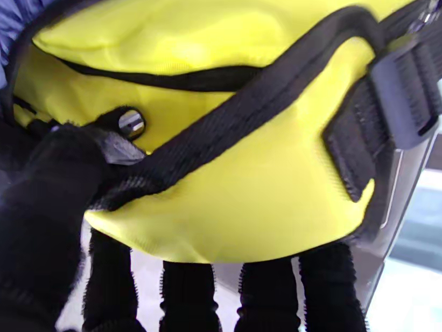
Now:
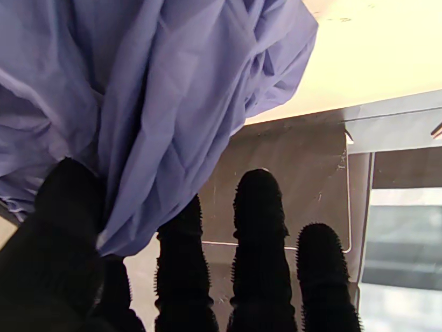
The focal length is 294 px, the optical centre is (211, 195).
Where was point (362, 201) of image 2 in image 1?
[410, 179]
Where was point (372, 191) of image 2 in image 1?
[424, 170]
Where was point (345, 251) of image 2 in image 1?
[379, 227]
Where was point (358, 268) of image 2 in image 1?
[388, 244]
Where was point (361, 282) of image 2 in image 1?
[388, 257]
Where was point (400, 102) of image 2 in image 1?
out of view
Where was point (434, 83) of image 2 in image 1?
out of view
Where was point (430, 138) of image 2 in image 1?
out of view
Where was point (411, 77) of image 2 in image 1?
out of view
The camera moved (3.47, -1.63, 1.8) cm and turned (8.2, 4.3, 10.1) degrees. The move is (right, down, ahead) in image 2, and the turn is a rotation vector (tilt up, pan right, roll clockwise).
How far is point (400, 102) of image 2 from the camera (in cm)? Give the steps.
Same point in image 1: out of view, so can't triangulate
Estimated depth ≈ 42.7 cm
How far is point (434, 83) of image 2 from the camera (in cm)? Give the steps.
Same point in image 1: out of view, so can't triangulate
Estimated depth ≈ 37.0 cm
